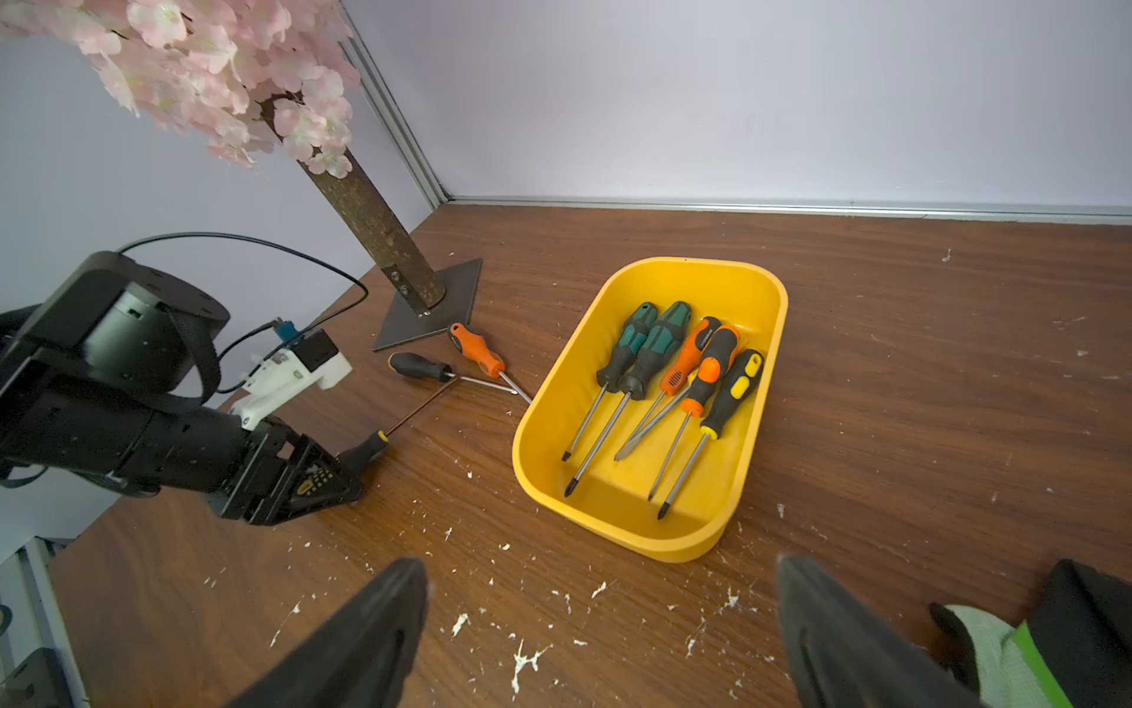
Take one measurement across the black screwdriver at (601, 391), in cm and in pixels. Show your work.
Actual size ≈ 17.0 cm
Edges: (564, 461), (650, 302)
Size in the image = √((650 - 564)² + (461 - 302)²) = 181 px
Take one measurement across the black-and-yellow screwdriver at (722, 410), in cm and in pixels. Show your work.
Actual size ≈ 15.6 cm
Edges: (657, 518), (759, 352)
Size in the image = √((759 - 657)² + (518 - 352)²) = 195 px
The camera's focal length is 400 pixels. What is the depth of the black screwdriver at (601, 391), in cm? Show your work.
Distance = focal length · actual size / size in the image = 400 · 17.0 / 181 = 37.6 cm
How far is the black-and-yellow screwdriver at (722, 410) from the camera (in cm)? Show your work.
Distance = focal length · actual size / size in the image = 400 · 15.6 / 195 = 32.0 cm
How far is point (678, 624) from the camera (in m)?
0.26
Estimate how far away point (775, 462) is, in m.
0.31
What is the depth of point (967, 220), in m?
0.41
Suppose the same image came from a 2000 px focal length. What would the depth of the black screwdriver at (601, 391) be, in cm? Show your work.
Distance = focal length · actual size / size in the image = 2000 · 17.0 / 181 = 187.8 cm
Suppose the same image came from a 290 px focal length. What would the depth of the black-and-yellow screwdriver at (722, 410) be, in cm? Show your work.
Distance = focal length · actual size / size in the image = 290 · 15.6 / 195 = 23.2 cm
